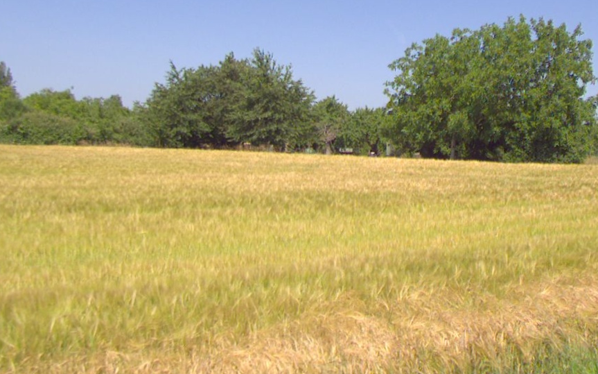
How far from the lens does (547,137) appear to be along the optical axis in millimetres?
45802

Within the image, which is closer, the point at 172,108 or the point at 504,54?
the point at 504,54

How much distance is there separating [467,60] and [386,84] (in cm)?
722

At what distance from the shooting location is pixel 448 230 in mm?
15553

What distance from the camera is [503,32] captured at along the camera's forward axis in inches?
1874

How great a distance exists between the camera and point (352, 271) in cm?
871

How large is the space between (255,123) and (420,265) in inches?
1894

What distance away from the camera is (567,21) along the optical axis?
46.1 m

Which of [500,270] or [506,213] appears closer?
[500,270]

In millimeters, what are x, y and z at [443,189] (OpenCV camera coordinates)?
(5243, 79, 24652)

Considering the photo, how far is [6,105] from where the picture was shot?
66.7 m

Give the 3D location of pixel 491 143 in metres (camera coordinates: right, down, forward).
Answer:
(16.22, -3.47, 57.05)

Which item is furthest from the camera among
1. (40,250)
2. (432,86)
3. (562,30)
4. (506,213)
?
(432,86)

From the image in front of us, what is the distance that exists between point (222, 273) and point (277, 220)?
738 centimetres

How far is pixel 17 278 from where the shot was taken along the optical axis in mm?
8935

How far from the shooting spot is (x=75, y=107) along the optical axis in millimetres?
71184

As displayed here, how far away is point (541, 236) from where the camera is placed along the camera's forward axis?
13.4 meters

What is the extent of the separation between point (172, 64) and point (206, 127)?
635cm

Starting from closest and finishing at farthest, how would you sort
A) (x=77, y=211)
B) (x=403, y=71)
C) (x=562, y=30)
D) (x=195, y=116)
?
(x=77, y=211)
(x=562, y=30)
(x=403, y=71)
(x=195, y=116)

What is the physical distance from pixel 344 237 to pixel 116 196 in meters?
7.64

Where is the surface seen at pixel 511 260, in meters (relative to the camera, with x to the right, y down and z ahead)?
(2.96, 0.99, 9.49)

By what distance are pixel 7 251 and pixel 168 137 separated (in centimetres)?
5290
